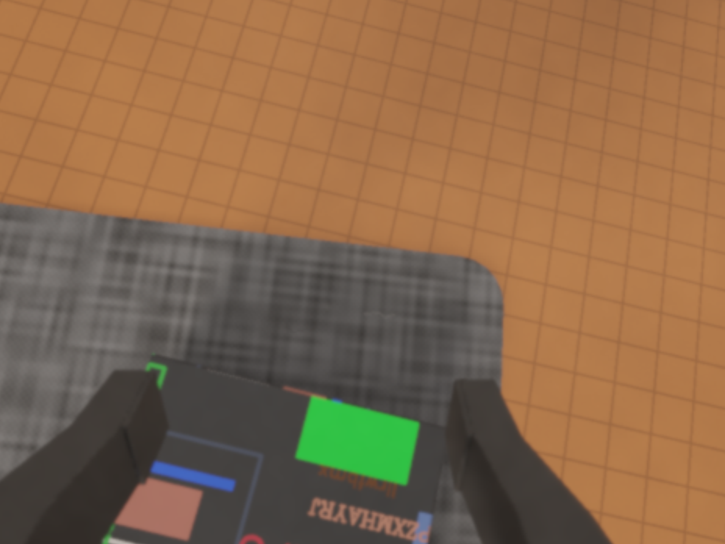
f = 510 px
Input: what is distance of the box located at [269, 508] to the camera
Reply in plain English.
Output: About 5.6 in.
Input: Please report the distance between the lens and point [13, 408]. Reply in plain English.
Output: Close to 6.6 in.
Input: Find the distance between point [358, 38] and the box located at [269, 508]. Reply in plain English.
Output: Close to 7.3 in.
Input: What distance separates point [357, 194] from the camera? Reply in plain English.
Output: Roughly 7.9 in from the viewpoint.
Input: What's the distance to point [358, 38] from the camera position? Reply in plain English.
Output: Somewhere near 8.7 in.
Input: From this vantage point, how far off is point [235, 472]? Reply in plain English.
Output: Maybe 5.7 in.
Input: How far does point [164, 69] lie from the point of view of this shot? Reply in plain English.
Output: The camera is 8.2 in from point [164, 69].
Input: Along the viewing direction, how far away is point [10, 218]? Reply in plain English.
Output: About 7.3 in.
